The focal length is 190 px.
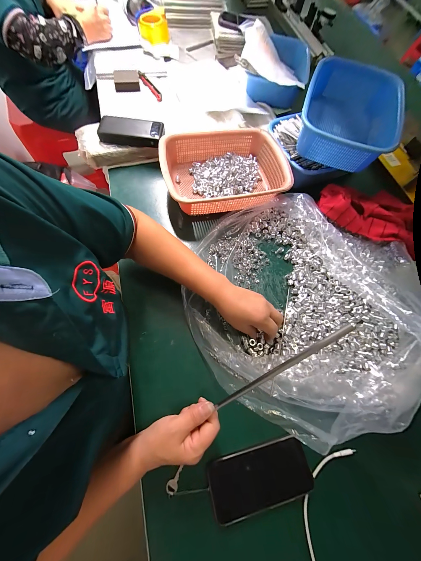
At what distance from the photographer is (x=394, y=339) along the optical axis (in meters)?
0.371

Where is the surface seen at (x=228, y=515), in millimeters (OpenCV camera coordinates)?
(28, 355, 285)

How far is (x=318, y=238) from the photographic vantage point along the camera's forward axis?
1.451ft

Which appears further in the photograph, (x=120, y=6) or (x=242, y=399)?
(x=120, y=6)

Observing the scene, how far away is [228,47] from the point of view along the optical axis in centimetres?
71.3

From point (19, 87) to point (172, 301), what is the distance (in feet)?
3.480

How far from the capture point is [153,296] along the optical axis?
1.337ft

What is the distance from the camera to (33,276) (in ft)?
0.466

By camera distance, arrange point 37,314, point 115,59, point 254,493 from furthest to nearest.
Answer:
point 115,59, point 254,493, point 37,314

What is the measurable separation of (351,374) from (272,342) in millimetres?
138

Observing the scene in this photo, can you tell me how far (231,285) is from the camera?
34.1cm

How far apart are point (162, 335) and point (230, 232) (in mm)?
280

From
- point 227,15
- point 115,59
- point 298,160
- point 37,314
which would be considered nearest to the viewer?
point 37,314

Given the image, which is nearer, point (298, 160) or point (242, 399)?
point (242, 399)

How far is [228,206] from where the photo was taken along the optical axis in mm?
451

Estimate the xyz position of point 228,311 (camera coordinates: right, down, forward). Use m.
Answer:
(0.030, 0.053, 0.323)

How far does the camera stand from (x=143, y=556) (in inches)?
29.17

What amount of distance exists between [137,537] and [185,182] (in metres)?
1.372

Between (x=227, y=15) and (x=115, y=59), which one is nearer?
(x=115, y=59)

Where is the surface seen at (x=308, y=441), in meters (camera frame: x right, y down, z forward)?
(0.150, 0.247, 0.289)

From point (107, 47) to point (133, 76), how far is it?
8.28 inches

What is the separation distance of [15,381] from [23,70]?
111.4cm

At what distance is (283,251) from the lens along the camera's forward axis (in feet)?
1.480
